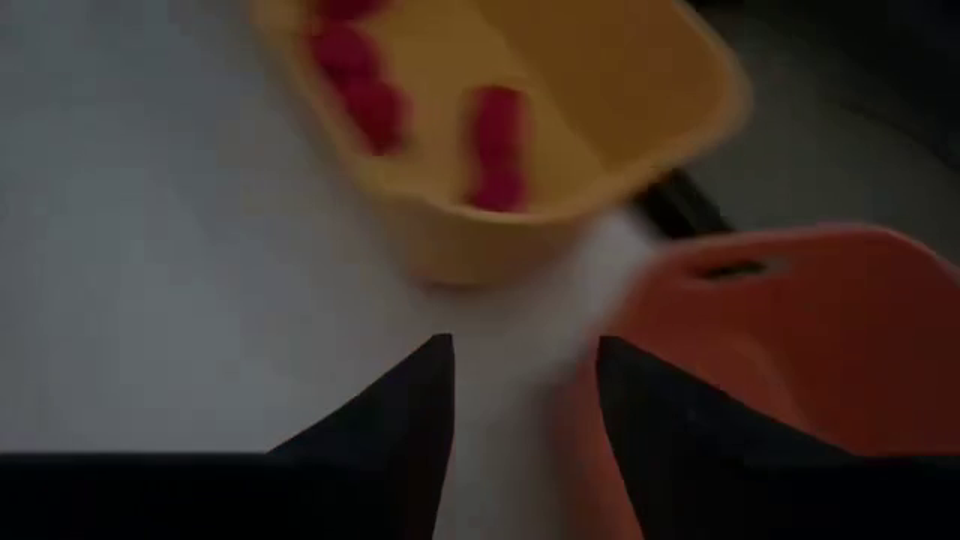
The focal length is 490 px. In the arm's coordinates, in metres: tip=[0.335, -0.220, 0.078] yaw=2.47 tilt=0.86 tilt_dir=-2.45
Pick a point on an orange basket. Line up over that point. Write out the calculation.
Orange basket: pixel (804, 315)
Spot straight below the gripper: (460, 422)
Error right in the image ≈ 0.125 m
Error up in the image ≈ 0.038 m
Image right, in the arm's axes = (cos(yaw), sin(yaw)) = (cos(2.47), sin(2.47)) = (-0.783, 0.622)
Image up, in the arm's axes = (-sin(yaw), cos(yaw)) = (-0.622, -0.783)
Move = error right · image right + error up · image up = 0.125 · (-0.783, 0.622) + 0.038 · (-0.622, -0.783) = (-0.122, 0.048) m
New position = tip + move = (0.335, -0.220) + (-0.122, 0.048) = (0.213, -0.172) m
Length of the move = √((-0.122)² + 0.048²) = 0.131 m
Lined up already (within 0.02 m)? 0.131 ≥ 0.02, so no
